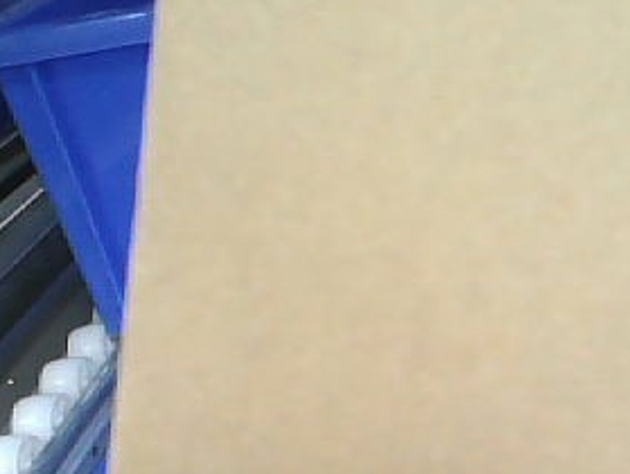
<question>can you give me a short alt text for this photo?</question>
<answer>a plain tan surface, likely cardboard, fills most of the view, with part of a blue bin behind it on the left.</answer>
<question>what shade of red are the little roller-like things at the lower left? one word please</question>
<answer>white</answer>
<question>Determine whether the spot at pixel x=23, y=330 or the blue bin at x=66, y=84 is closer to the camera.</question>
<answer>The blue bin at x=66, y=84.</answer>
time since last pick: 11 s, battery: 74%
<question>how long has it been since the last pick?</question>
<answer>it's been 11 seconds since the last pick.</answer>
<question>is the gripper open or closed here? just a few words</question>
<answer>can't tell, no gripper visible</answer>
